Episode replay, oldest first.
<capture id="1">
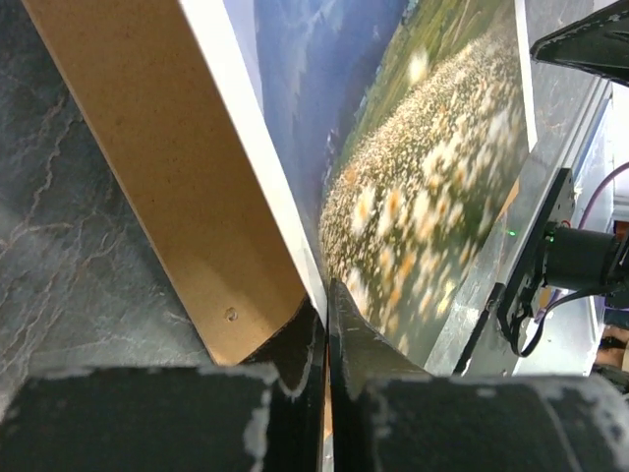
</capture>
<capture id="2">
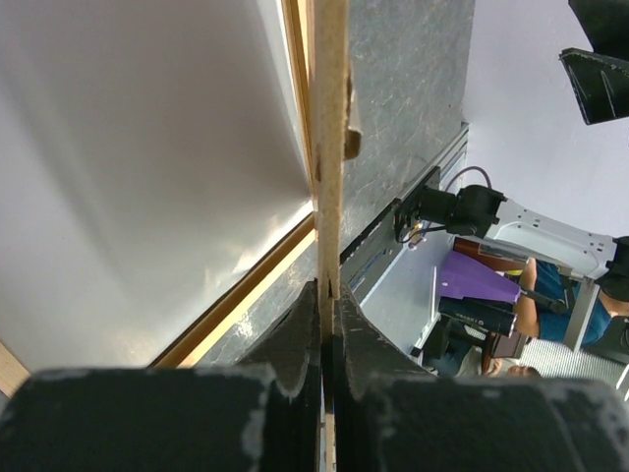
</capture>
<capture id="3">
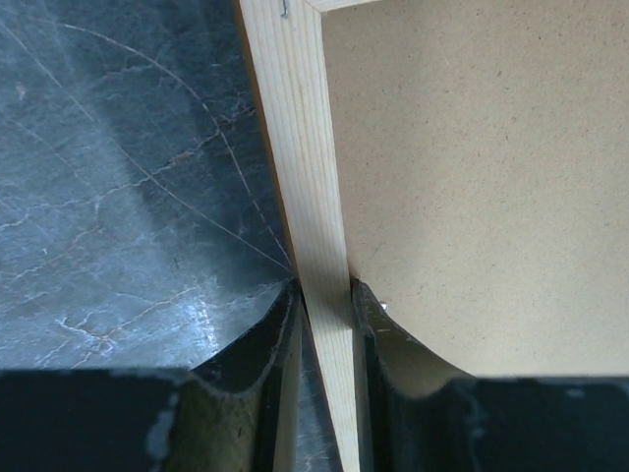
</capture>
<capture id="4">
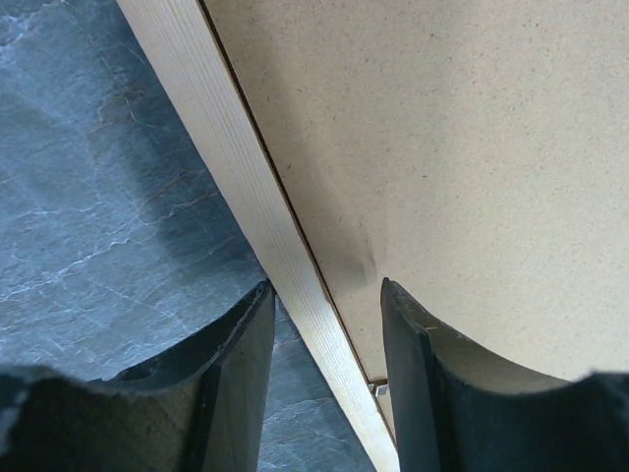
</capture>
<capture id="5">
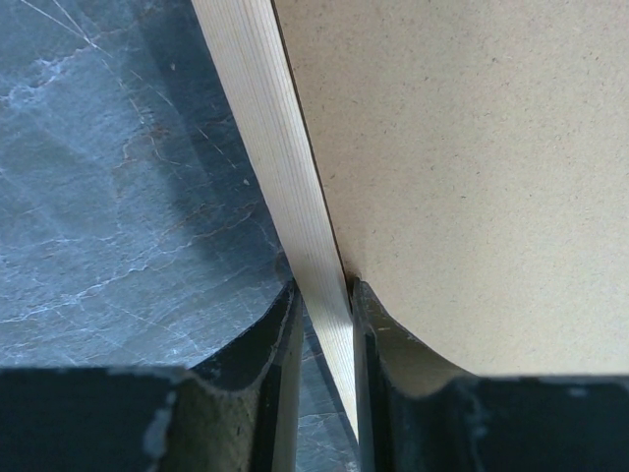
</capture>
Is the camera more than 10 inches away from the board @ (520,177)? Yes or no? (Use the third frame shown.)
no
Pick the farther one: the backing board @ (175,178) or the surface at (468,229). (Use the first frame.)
surface at (468,229)
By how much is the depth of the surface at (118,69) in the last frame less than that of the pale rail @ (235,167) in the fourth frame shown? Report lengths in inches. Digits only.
0.9
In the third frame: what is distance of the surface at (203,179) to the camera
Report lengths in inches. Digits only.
4.8
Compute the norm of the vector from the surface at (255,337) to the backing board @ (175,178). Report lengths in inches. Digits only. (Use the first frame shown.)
2.7
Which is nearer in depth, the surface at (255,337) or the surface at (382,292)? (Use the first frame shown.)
surface at (255,337)
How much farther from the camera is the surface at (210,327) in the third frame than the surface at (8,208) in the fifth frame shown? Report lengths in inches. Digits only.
1.4
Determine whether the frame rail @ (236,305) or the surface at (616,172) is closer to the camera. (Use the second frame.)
frame rail @ (236,305)
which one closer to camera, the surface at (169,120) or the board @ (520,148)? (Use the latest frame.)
surface at (169,120)
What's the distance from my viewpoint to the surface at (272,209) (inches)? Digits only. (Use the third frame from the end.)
5.3
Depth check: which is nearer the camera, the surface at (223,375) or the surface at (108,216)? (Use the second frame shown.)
surface at (223,375)
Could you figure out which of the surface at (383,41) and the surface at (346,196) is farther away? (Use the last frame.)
surface at (346,196)
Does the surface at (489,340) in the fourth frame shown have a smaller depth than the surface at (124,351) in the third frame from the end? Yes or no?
no
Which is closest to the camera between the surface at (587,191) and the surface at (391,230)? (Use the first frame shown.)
surface at (391,230)
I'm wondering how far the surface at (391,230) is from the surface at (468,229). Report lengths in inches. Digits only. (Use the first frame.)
4.2
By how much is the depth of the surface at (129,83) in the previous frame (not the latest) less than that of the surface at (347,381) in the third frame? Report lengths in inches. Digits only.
2.6
